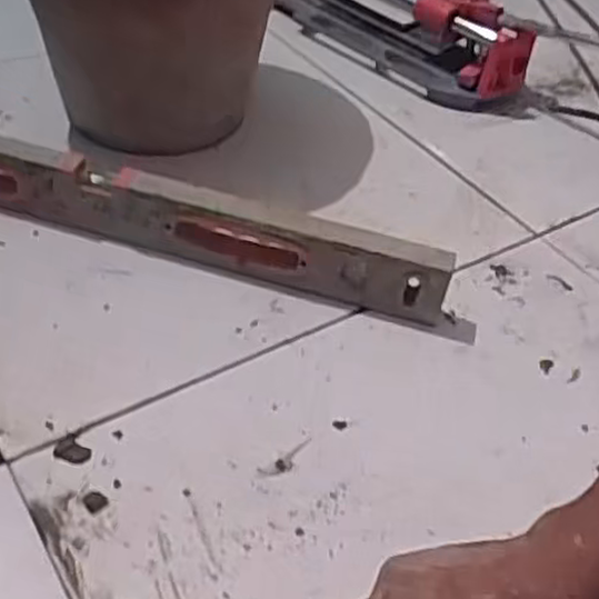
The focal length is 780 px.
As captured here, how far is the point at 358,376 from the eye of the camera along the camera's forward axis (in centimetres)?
58.1

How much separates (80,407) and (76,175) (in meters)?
0.20

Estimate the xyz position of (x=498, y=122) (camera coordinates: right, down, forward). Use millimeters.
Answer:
(218, -195, 869)

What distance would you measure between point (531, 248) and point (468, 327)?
0.442 feet

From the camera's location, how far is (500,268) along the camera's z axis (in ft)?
2.28

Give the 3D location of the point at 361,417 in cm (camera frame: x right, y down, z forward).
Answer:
(4.3, 8.1, 55.3)

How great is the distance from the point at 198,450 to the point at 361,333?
17.1 cm

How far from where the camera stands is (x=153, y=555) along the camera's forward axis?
18.29 inches

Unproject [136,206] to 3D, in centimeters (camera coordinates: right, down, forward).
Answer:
(-13.2, -7.5, 62.4)

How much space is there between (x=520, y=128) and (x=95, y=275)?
503 millimetres

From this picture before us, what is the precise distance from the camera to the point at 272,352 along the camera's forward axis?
0.59 m

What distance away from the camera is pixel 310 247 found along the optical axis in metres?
0.61

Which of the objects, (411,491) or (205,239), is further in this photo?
(205,239)

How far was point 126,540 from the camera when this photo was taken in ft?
1.54

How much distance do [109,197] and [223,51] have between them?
166mm

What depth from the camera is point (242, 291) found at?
2.078ft

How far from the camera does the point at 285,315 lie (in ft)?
2.04

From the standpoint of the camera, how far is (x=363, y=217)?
0.72m

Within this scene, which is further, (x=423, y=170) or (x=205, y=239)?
(x=423, y=170)

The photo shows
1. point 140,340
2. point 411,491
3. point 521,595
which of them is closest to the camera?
point 521,595

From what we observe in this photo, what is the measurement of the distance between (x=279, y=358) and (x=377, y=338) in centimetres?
8.4

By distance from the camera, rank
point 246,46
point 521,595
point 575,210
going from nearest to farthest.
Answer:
point 521,595 < point 246,46 < point 575,210

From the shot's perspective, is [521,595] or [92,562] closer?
[521,595]
